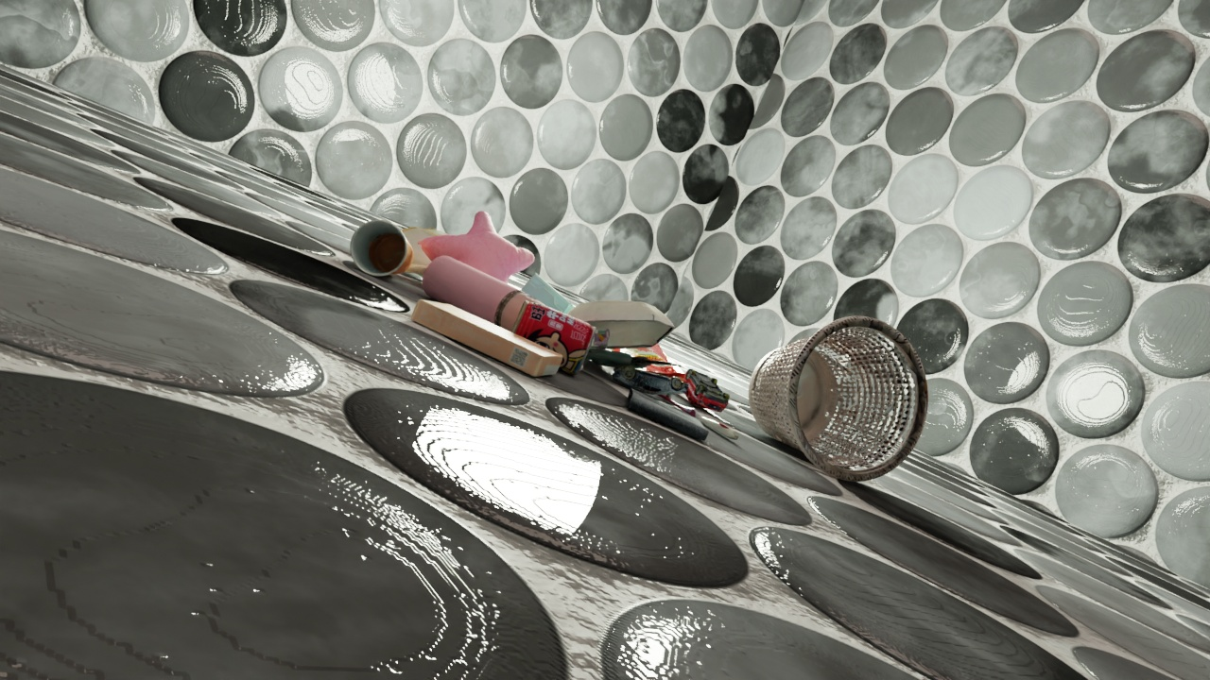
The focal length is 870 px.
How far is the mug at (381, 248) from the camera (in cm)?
125.7
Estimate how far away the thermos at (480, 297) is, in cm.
119.8
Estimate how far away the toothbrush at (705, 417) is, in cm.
116.5
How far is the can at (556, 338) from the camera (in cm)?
106.1
